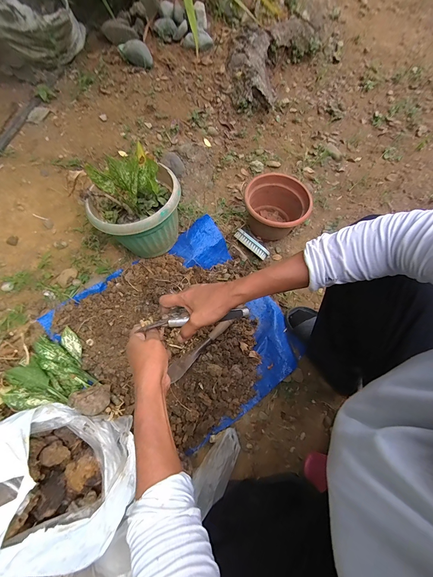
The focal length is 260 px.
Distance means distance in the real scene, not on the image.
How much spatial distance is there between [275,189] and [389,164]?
51.2 centimetres

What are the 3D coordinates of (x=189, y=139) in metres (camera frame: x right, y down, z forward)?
(-0.099, -0.537, 0.939)

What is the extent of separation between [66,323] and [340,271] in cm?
65.3

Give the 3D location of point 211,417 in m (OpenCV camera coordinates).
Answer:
(-0.012, 0.323, 0.653)

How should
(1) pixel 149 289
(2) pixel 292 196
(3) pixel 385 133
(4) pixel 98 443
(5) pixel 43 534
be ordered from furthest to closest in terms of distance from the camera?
1. (3) pixel 385 133
2. (2) pixel 292 196
3. (1) pixel 149 289
4. (4) pixel 98 443
5. (5) pixel 43 534

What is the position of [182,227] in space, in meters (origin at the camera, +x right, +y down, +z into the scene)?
(-0.105, -0.190, 0.804)

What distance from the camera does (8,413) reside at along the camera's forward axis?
0.58 m

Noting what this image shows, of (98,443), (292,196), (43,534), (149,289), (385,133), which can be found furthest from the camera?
(385,133)

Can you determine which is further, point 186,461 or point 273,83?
point 273,83

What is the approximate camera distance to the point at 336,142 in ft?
3.37

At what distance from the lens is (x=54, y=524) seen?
0.46m

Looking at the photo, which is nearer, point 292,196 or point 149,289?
point 149,289

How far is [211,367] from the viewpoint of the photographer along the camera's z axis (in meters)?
0.64

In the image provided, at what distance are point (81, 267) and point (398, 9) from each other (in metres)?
1.70

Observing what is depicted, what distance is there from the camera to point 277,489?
572mm

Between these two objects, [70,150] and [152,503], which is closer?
[152,503]

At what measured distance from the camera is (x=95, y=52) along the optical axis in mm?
966

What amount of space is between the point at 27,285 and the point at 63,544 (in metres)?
0.58

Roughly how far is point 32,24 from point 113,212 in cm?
63.9

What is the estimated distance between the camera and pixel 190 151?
0.87 meters

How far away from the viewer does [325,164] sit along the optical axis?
993 mm

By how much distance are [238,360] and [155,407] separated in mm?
377

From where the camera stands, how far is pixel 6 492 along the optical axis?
1.455 ft
